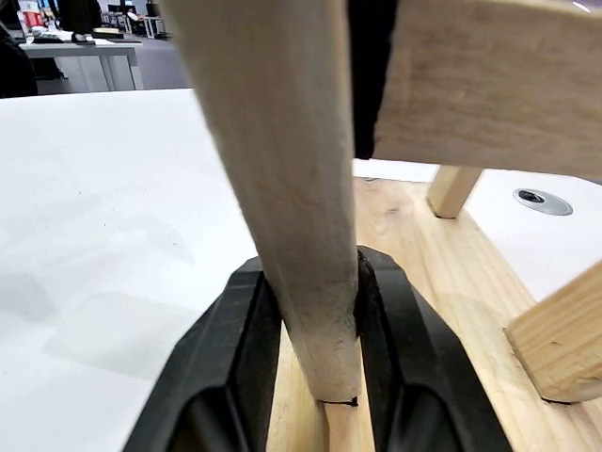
The distance from the camera to point 32,293 comes out to nineteen centimetres.
Along the camera's viewing axis, point 37,184 is thirty centimetres out.
Comparing how far point 23,284 and point 349,213 are from the camera, the farther is point 23,284.
Of point 577,213 and point 88,221, the camera is closer to point 88,221.
The distance separating point 577,213 and point 23,284 is roughly forty-nine centimetres.
From the viewpoint of this photo, point 589,216 is twenty-nine centimetres away.
The distance from point 349,213 to point 32,293 is twenty-four centimetres.
